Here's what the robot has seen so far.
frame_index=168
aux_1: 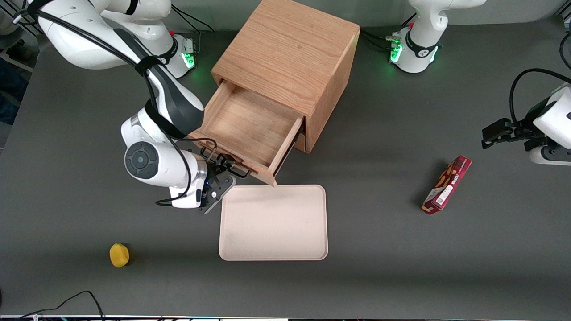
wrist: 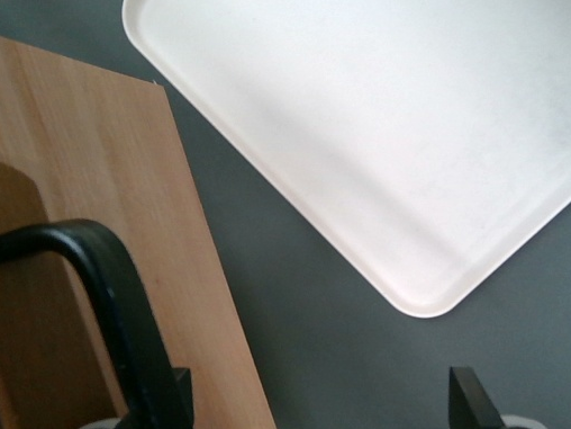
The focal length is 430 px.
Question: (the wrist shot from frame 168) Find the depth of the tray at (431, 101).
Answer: 329 millimeters

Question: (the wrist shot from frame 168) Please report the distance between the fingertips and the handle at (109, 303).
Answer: 77 millimeters

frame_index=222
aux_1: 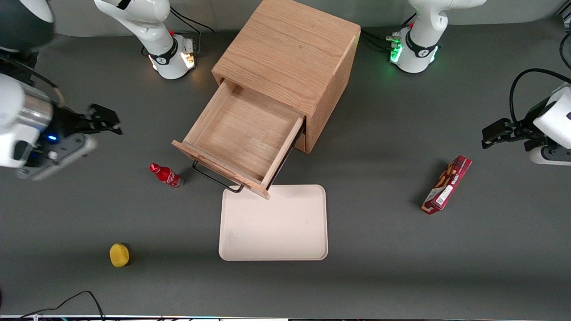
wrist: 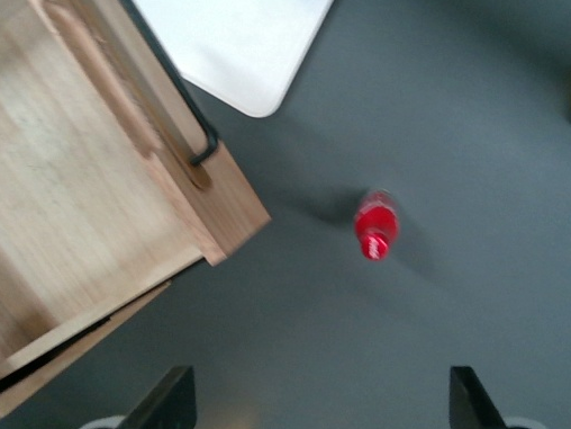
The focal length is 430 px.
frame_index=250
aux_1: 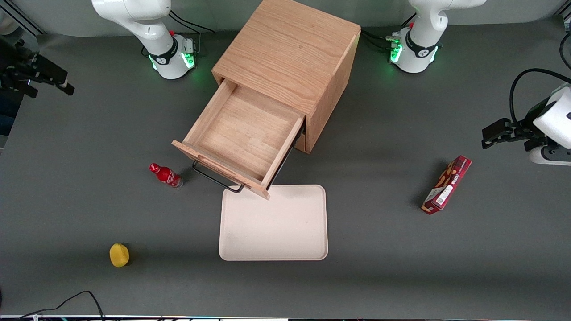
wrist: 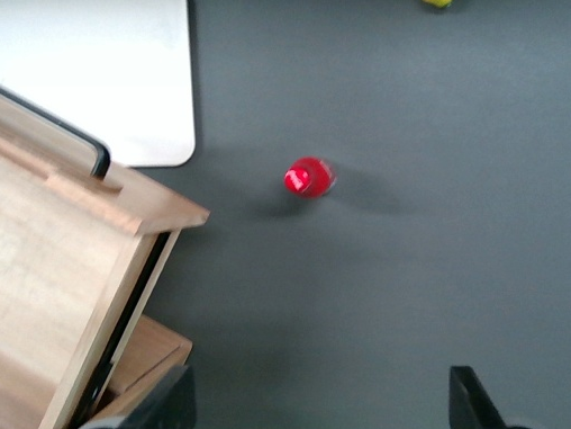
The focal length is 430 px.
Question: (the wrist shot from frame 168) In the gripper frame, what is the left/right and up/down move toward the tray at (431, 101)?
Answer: 74 millimeters to the right and 124 millimeters up

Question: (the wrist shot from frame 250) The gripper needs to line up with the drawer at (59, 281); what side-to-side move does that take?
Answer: 309 millimeters to the left

